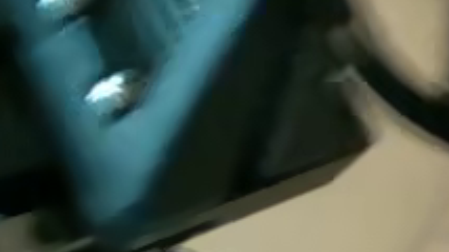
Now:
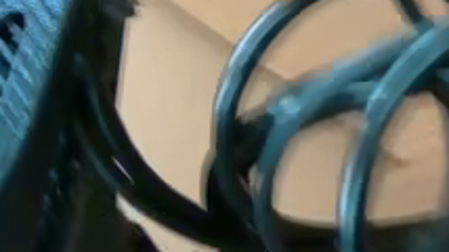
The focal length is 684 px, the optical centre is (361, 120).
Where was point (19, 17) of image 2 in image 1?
moved
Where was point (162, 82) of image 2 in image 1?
out of view
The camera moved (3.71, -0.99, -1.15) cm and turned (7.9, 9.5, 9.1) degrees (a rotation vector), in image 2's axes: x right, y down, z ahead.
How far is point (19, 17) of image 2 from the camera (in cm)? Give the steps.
Match in image 1: it moved, so can't triangulate
Depth ~ 13.7 cm
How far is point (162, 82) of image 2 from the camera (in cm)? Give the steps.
Match in image 1: out of view, so can't triangulate
Depth ~ 99.9 cm
